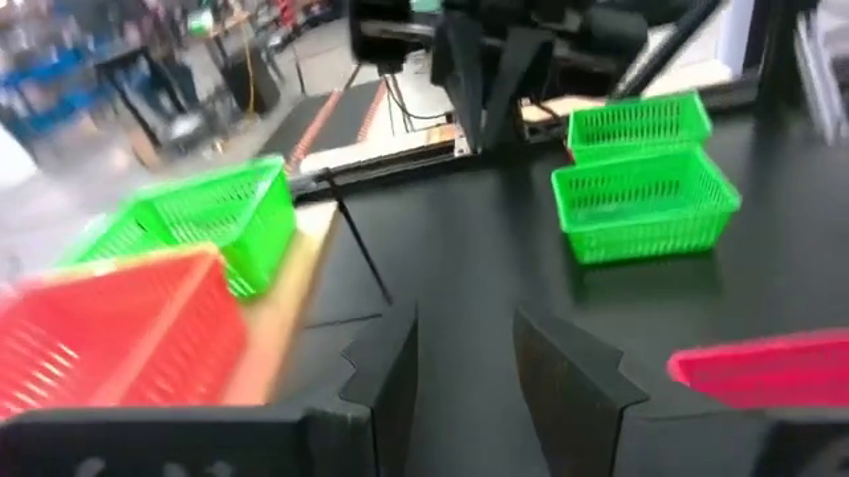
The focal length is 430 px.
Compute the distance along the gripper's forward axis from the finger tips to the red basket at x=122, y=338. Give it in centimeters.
15.6
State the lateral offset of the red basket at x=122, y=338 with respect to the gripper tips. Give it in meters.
0.222 to the left
